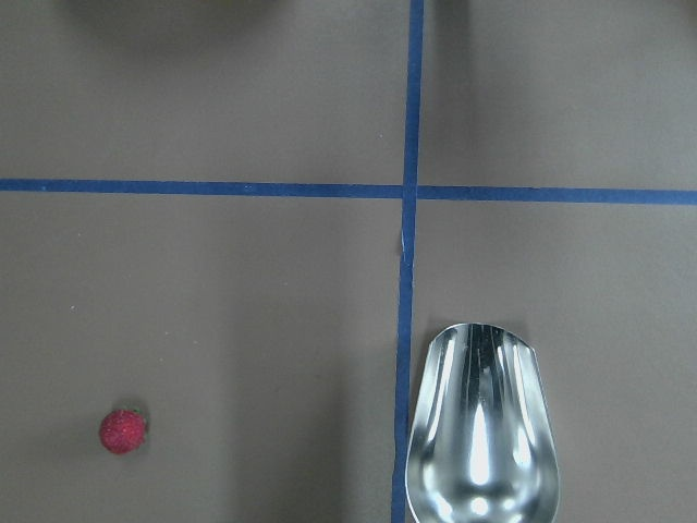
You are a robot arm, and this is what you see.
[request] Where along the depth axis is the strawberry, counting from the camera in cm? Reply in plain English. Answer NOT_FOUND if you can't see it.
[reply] Roughly 36.2 cm from the viewpoint.
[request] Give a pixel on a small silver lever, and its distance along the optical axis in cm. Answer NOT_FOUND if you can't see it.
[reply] NOT_FOUND
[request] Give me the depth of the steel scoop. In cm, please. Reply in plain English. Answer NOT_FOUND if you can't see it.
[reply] 33.9 cm.
